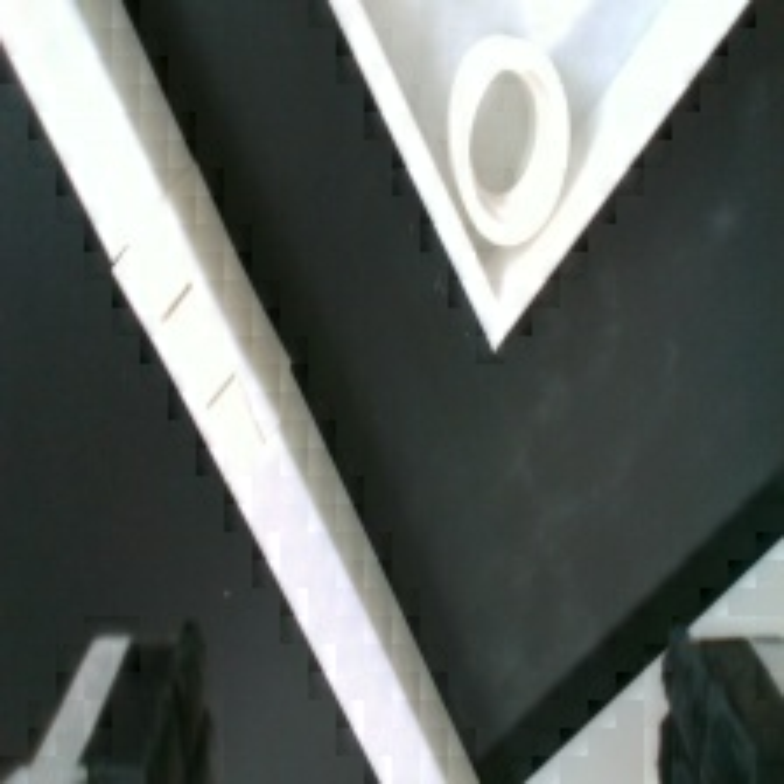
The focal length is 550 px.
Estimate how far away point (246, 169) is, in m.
0.185
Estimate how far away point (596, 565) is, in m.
0.225
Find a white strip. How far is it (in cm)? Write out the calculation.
Location: (218, 369)
Opposite edges: (189, 416), (287, 368)
Apparent size = √((287 − 189)² + (416 − 368)²) = 109 px
True size ≈ 3.4 cm
Distance from the camera = focal length × true size / apparent size = 550 × 3.4 / 109 = 17.2 cm
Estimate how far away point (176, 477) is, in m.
0.207
